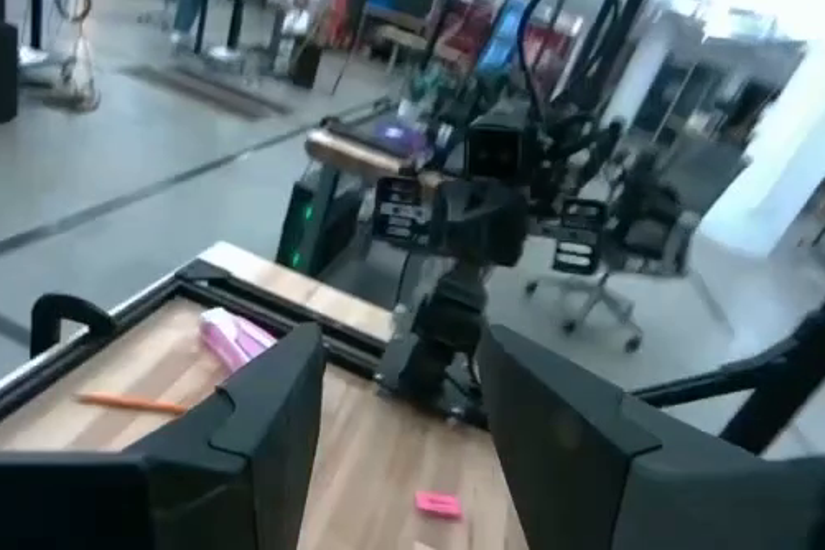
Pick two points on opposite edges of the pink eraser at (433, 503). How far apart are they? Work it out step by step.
Physical span ~ 4.8 cm
Edge pixels: (416, 501), (459, 508)
Apparent span = sqrt((459 - 416)**2 + (508 - 501)**2) = 44 px
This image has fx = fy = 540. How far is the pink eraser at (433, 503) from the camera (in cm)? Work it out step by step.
Depth = focal length * physical span / apparent span = 540 * 4.8 / 44 = 58.9 cm
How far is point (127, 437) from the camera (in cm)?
53.8
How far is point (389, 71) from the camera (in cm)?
529.3
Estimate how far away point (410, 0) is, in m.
5.008
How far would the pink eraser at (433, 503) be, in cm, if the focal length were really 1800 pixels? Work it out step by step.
Depth = focal length * physical span / apparent span = 1800 * 4.8 / 44 = 196.4 cm
